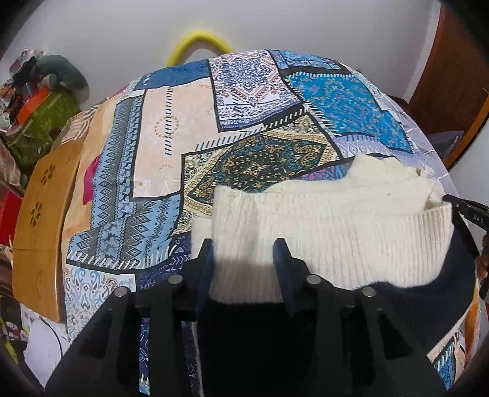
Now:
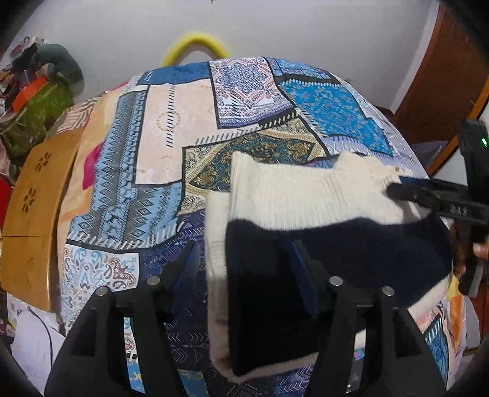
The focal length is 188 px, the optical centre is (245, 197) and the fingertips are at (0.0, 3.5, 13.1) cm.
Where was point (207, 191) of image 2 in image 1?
[205, 205]
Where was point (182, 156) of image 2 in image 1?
[181, 164]
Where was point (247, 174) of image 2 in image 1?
[227, 207]
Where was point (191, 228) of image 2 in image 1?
[182, 254]
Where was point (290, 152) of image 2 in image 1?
[297, 156]
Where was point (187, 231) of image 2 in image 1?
[178, 257]
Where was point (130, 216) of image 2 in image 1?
[127, 234]
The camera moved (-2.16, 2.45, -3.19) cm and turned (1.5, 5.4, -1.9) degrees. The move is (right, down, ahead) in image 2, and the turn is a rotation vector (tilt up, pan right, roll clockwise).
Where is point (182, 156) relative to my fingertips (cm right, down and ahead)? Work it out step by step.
Same point in image 1: (181, 164)
Lens distortion: small
With the camera's turn undone = (181, 164) rotated by (-1.5, -5.4, 1.9) degrees = (162, 165)
Shift in x = 162 - 182 = -20 px
Pixels from centre = 162 - 245 = -83 px
Depth = (focal length × move right - pixels from centre × move ahead) / shift = (188 × (-2.16) - (-83) × (-3.19)) / (-20) = (-406.08 - 264.77) / (-20) = -670.85 / (-20) = 33.5 cm
Right of the camera ≈ -11.7 cm
Down from the camera ≈ -7.7 cm
Offset = (right, down, depth) - fingertips = (-11.7, -7.7, 33.5) - (0.0, 3.5, 13.1) = (-11.7, -11.2, 20.4) cm
If I closed now, would that point be between the fingertips? no
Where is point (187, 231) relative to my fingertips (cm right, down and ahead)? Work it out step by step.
Same point in image 1: (178, 257)
Lens distortion: too large to triangulate
Depth by eye ≈ 19.6 cm
Right of the camera ≈ -6.3 cm
Down from the camera ≈ 3.8 cm
Offset = (right, down, depth) - fingertips = (-6.3, 3.8, 19.6) - (0.0, 3.5, 13.1) = (-6.3, 0.3, 6.5) cm
If I closed now, would that point be between the fingertips? no
